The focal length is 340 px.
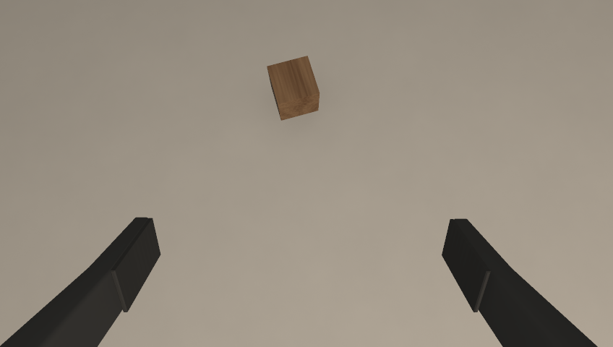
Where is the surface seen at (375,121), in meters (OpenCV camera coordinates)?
(0.062, -0.047, 0.306)

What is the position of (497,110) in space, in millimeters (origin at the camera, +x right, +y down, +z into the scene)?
(174, -58, 308)

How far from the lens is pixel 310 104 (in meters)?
0.290

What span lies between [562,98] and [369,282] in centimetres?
24.4

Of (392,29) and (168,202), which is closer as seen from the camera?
(168,202)

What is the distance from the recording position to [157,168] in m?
0.297

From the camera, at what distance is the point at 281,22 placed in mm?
329

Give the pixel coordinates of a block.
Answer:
(294, 87)

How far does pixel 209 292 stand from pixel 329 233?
0.108 meters

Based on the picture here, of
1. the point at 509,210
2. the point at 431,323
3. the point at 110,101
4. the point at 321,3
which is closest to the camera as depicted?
the point at 431,323

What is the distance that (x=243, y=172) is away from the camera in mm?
295

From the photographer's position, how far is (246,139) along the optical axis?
0.992 ft

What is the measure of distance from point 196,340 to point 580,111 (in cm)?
38.5

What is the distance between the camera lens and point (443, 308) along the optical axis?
270mm

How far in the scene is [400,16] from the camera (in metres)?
0.330

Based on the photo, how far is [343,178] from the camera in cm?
29.4

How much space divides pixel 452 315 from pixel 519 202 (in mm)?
112

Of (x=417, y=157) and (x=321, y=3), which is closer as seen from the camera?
(x=417, y=157)
